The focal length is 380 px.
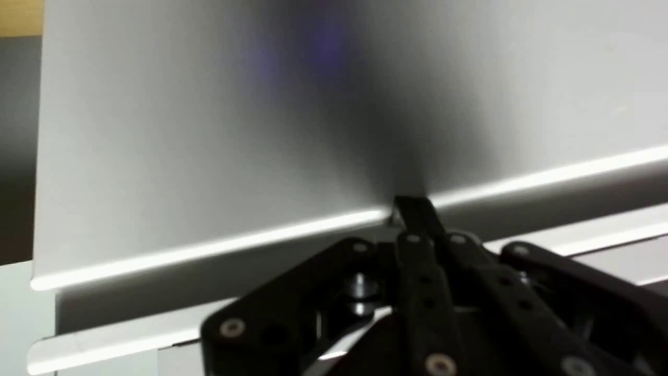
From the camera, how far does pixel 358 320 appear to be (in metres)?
0.12

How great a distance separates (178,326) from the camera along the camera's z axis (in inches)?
5.88

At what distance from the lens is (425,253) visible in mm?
115

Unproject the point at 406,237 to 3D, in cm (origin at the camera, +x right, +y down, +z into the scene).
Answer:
(2.3, 1.6, 12.6)

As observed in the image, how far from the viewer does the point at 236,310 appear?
9.2 centimetres

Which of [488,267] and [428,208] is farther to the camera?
[428,208]

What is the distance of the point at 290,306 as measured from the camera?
3.65 inches

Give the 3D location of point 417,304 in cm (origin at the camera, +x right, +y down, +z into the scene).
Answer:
(1.9, 2.6, 8.8)

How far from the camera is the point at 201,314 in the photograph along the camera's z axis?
15.2cm

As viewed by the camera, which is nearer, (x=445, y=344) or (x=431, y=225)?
(x=445, y=344)

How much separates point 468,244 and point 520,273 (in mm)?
17

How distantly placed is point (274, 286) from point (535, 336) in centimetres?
6.1

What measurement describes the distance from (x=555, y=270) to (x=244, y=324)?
3.40 inches

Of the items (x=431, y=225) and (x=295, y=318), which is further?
(x=431, y=225)

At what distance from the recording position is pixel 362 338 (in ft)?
0.29

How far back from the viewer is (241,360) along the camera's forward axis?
8.0cm

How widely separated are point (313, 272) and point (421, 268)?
2.9 centimetres
